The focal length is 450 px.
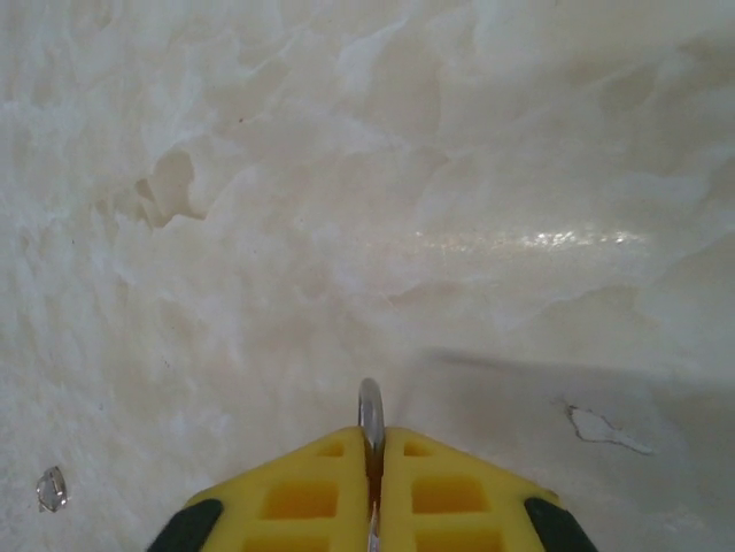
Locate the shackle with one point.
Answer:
[369,416]

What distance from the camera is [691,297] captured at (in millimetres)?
82

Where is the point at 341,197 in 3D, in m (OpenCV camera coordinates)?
(-0.007, -0.023, 0.125)

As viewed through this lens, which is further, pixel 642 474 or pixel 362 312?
pixel 362 312

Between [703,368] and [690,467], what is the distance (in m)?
0.020

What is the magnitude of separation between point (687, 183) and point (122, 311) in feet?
0.692

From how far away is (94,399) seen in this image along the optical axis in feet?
0.758

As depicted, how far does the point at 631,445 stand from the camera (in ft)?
0.300

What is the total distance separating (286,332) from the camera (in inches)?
5.68

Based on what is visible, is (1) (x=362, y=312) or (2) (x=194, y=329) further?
(2) (x=194, y=329)

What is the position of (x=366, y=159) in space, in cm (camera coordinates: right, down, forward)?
(0.0, -3.2, 11.9)

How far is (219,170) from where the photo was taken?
15.2 cm

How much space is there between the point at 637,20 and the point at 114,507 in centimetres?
29.1

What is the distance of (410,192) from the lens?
0.113 meters

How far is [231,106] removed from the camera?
145 millimetres

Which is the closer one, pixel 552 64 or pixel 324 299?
pixel 552 64

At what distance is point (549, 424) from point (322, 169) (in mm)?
87

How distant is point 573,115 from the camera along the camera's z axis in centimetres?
9.0
